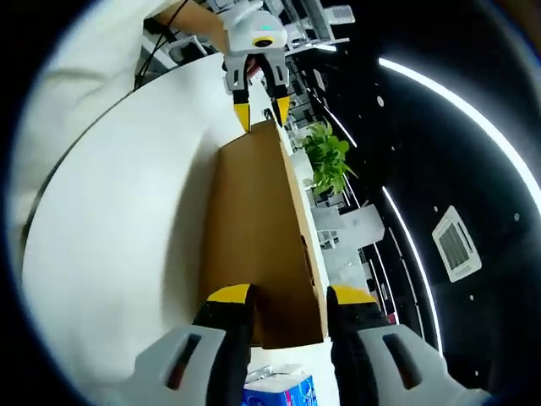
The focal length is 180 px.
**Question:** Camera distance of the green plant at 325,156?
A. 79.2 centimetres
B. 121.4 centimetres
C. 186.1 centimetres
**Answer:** A.

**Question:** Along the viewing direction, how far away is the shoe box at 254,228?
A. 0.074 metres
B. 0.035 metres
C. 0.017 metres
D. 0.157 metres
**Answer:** D.

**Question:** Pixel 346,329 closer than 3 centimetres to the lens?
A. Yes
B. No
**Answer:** B.

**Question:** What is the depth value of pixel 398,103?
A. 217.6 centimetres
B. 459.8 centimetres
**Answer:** A.

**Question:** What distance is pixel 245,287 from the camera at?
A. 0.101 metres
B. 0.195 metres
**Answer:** A.

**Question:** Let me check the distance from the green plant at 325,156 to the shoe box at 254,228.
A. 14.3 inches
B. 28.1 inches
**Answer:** B.

